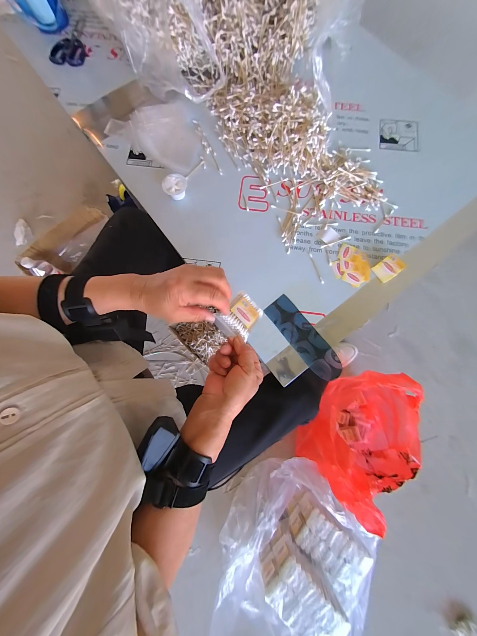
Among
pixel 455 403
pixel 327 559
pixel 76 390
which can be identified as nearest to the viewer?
pixel 76 390

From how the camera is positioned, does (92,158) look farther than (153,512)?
Yes

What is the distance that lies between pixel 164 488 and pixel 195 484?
0.109ft

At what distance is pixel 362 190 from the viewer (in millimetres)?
503

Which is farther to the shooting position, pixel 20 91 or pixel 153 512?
pixel 20 91

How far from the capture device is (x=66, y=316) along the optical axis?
0.942ft

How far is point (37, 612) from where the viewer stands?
0.125 meters

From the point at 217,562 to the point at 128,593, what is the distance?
752 millimetres

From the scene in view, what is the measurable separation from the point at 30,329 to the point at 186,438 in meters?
0.203

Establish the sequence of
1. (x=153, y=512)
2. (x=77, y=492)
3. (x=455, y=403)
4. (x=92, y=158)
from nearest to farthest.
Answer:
(x=77, y=492) → (x=153, y=512) → (x=455, y=403) → (x=92, y=158)

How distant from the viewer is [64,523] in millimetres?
155

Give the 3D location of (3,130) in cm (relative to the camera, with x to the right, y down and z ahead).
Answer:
(-115.9, -92.4, 108.7)

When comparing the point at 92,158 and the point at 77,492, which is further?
the point at 92,158

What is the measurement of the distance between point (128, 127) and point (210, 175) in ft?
0.771

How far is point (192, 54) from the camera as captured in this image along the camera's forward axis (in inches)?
20.60

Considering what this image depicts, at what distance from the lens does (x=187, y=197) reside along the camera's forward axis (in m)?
0.524

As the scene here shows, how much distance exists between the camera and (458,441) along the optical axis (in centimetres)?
81.9

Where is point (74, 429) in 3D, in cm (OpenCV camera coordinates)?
(-14.2, 9.6, 19.0)

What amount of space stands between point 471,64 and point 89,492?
70.67 inches

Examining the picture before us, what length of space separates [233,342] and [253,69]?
669mm

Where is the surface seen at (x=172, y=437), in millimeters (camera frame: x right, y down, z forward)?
(-77, 138, 255)

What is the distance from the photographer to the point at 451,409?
2.757 feet

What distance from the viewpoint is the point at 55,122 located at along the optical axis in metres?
1.096
